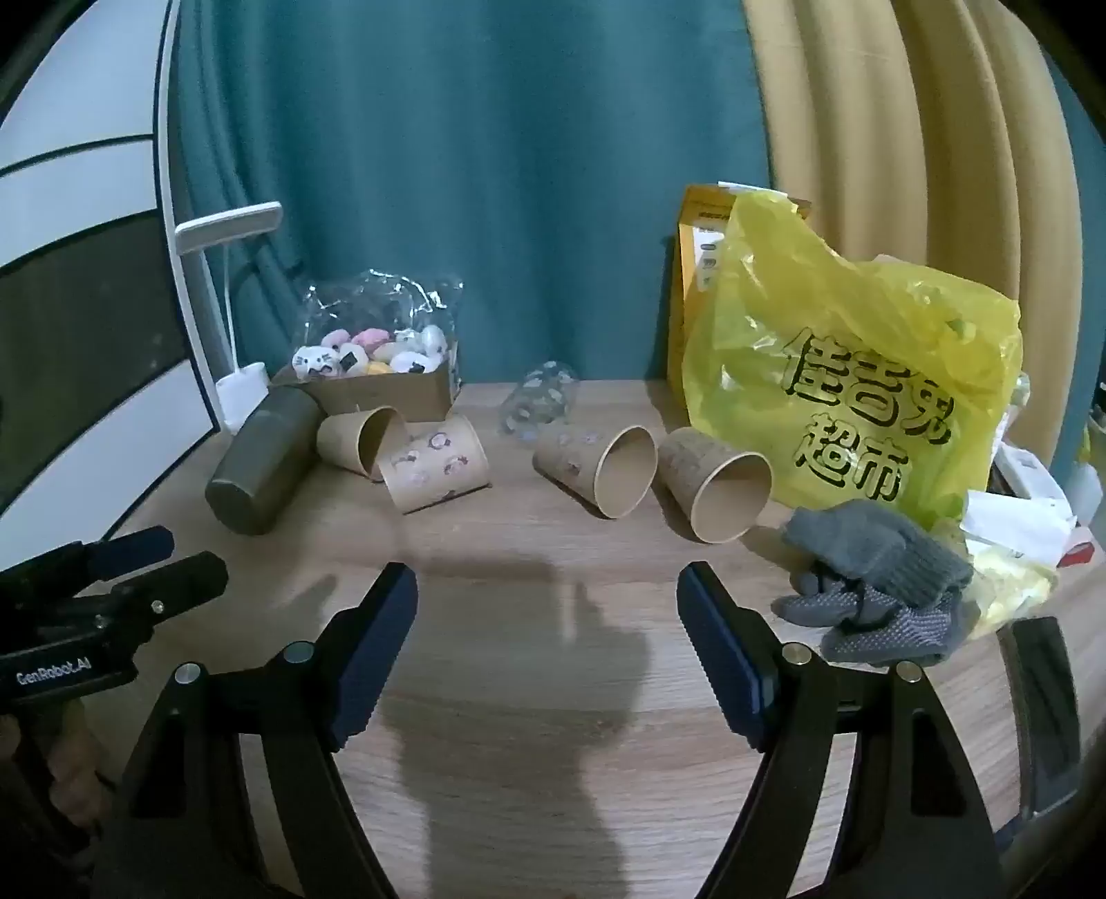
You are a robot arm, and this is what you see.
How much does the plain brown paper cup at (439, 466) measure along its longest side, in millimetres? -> I'd guess 83 millimetres.
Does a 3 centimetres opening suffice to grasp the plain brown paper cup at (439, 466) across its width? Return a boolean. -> False
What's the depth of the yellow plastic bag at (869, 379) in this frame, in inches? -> The yellow plastic bag at (869, 379) sits about 10.5 inches away.
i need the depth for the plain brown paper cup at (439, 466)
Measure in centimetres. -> Close to 32.9 centimetres.
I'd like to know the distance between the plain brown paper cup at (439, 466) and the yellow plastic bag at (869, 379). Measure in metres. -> My estimate is 0.357 metres.
